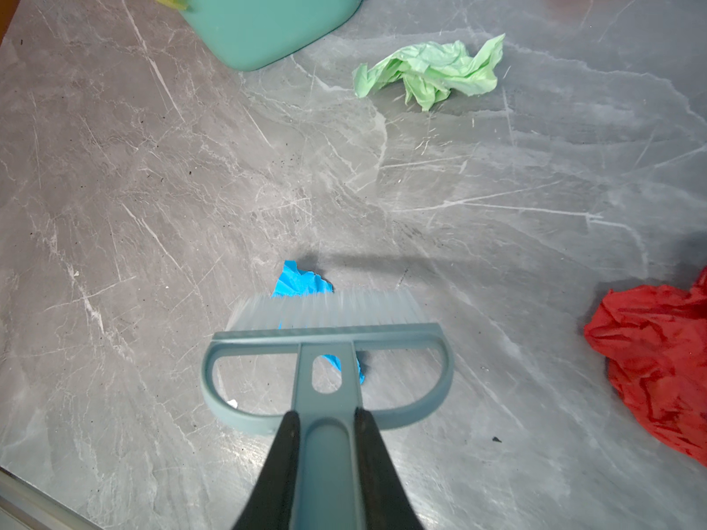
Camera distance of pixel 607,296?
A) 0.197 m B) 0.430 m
A)
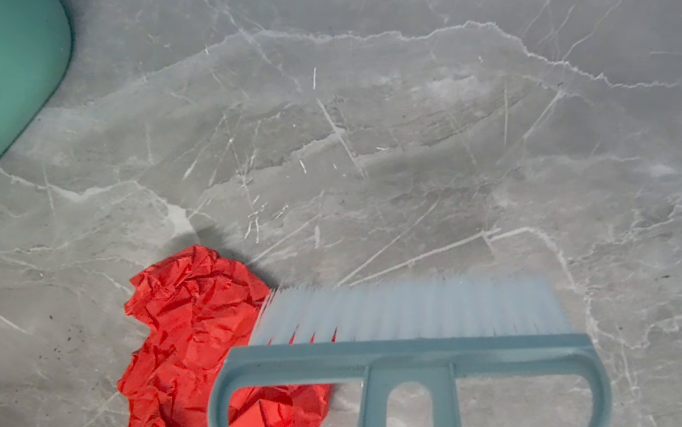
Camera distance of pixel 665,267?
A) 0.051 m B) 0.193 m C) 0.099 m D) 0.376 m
B)
